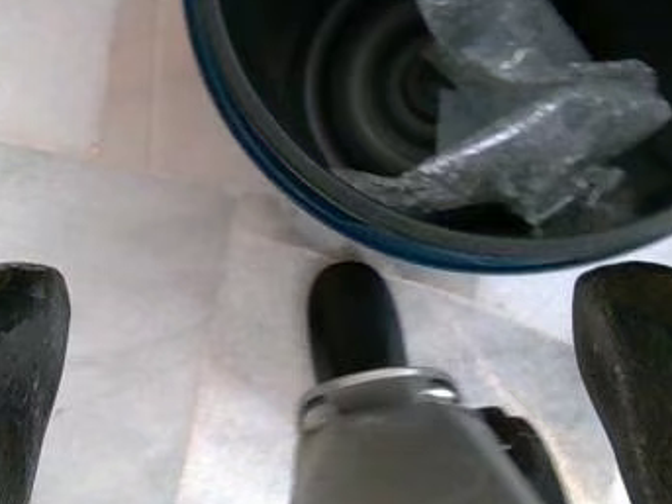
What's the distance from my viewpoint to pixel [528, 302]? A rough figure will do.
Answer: About 25 inches
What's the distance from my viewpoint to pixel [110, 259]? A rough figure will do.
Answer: About 25 inches
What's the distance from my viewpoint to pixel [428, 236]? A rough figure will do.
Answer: About 15 inches
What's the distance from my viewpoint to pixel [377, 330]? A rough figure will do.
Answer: About 23 inches
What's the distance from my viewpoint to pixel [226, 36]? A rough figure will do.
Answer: About 14 inches
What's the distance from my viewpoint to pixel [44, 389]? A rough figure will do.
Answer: About 4 inches
